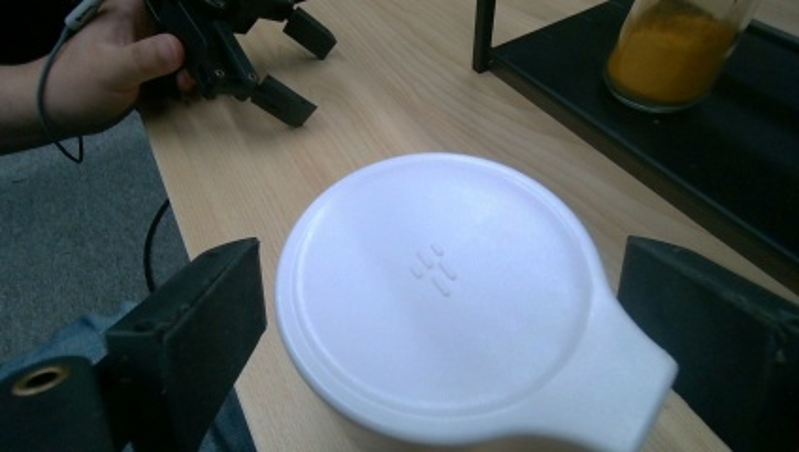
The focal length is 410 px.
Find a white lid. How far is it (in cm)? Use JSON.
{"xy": [440, 270], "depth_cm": 7.4}
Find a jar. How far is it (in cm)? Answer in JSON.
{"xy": [677, 36], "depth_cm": 22.9}
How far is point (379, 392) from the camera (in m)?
0.063
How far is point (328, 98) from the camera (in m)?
0.321
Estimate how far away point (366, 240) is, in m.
0.079
